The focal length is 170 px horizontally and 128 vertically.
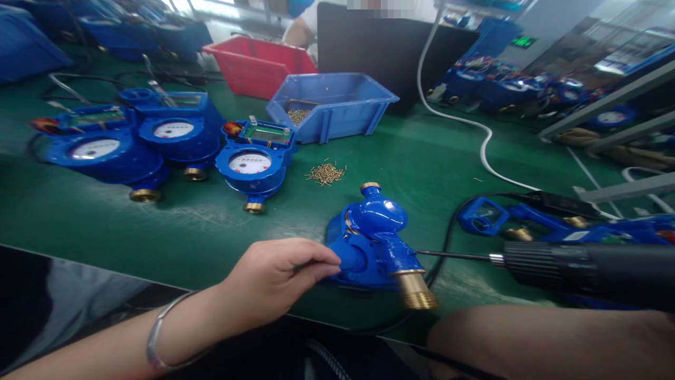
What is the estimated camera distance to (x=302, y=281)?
0.437 feet

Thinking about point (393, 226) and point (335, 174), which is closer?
point (393, 226)

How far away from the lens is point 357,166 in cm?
38.8

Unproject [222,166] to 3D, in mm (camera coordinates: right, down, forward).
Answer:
(-141, -42, 219)

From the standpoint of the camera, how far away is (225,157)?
0.742 ft

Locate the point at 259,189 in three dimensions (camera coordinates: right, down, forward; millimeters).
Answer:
(-112, -2, 266)

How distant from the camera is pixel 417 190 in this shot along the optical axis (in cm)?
36.9

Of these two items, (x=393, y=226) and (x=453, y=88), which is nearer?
(x=393, y=226)

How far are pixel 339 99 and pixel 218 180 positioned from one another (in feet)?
1.35

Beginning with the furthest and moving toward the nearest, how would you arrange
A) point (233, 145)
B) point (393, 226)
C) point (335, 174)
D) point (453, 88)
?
1. point (453, 88)
2. point (335, 174)
3. point (233, 145)
4. point (393, 226)

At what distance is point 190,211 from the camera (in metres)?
0.28

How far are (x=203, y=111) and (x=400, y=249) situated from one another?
39.9 centimetres

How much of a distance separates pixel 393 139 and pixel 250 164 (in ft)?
1.35

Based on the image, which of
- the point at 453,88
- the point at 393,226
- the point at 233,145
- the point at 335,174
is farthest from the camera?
the point at 453,88

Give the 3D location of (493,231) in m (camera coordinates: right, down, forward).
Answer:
(0.307, 0.103, 0.313)

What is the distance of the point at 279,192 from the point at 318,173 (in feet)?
0.31

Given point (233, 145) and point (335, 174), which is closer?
point (233, 145)

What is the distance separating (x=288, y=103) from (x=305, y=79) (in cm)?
7.6

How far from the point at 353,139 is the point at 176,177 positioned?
1.328 feet

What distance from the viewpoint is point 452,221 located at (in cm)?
33.0

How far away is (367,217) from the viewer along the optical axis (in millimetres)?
215

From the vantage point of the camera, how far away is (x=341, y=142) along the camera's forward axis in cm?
43.7

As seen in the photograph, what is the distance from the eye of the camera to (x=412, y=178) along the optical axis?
1.268 feet
